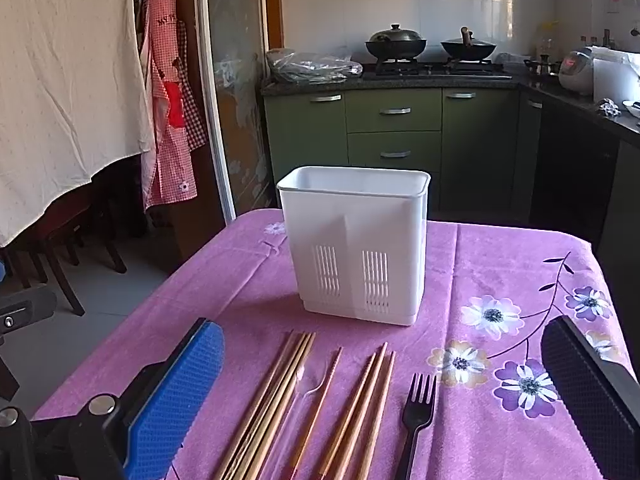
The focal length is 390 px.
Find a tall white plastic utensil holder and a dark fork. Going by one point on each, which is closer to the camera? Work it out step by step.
Tall white plastic utensil holder: at (354, 223), depth: about 36.5 cm
Dark fork: at (417, 417), depth: about 30.6 cm
Depths: 30.6 < 36.5
Closer to the camera: dark fork
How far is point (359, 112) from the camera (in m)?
1.858
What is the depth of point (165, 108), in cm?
118.5
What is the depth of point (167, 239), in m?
2.070
